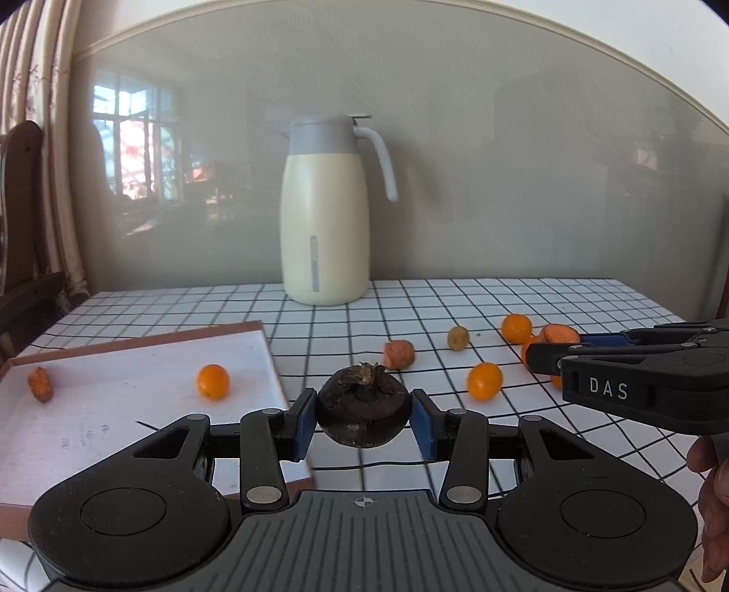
Looking at the front of a transparency of this image, is the cream jug on the left or right of the small brownish fruit at x=458, y=338? Answer: left
Sliding the brown-rimmed white tray at x=137, y=344 straight sideways out of the frame, which way is the longer trip, left or right? Answer: right
Suppose the small brownish fruit at x=458, y=338 is to be moved into the cream jug's column of the photo. Is the needed shift toward the left? Answer: yes
